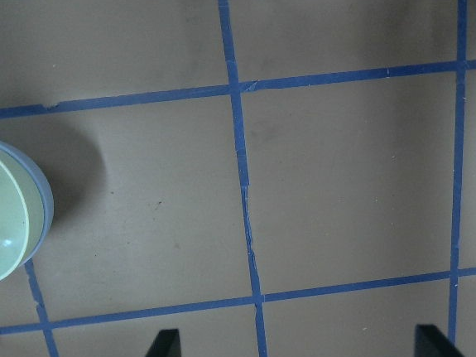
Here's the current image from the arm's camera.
Operator: What left-right and up-down translation of the end effector aligns it with the green bowl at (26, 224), leaving depth alone? Round it.
Robot: Left: 22 cm, up: 1 cm.
Operator: What's the approach distance from the fingertips to the green bowl? Round it.
Robot: 17 cm.
